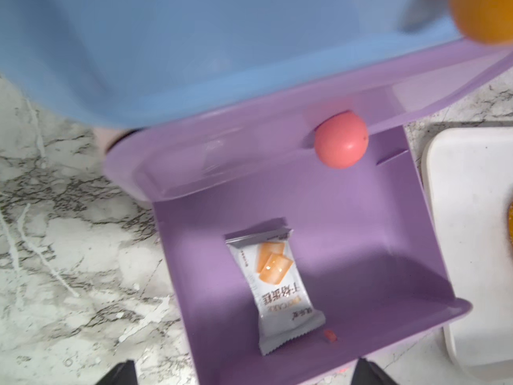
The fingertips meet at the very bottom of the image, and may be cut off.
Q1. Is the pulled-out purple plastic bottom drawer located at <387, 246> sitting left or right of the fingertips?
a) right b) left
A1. a

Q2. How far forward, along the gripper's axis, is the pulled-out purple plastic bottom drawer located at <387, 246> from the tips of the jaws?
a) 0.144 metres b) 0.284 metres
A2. a

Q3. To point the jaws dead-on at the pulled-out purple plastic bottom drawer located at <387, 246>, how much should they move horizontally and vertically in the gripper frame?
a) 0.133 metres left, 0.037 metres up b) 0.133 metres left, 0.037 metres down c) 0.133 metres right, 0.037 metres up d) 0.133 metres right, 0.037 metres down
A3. d

